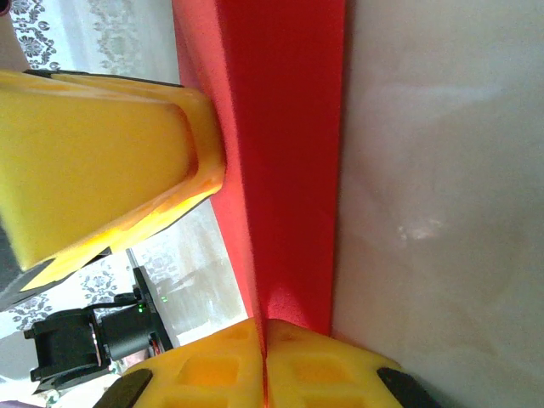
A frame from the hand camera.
line length the point at (173, 147) to the paper @ (285, 153) (centimeters) = 2
the paper @ (285, 153) camera depth (centimeters) = 6
real distance the point at (144, 211) to the point at (192, 309) (centimeters) = 18
the point at (131, 323) camera distance (centimeters) = 44
the point at (173, 147) or the point at (192, 309) in front = point at (173, 147)
deeper of the point at (79, 393) and the point at (228, 43) = point at (79, 393)
camera-to-point at (397, 269) distance (centimeters) = 6
the point at (144, 211) camera range (centimeters) = 7
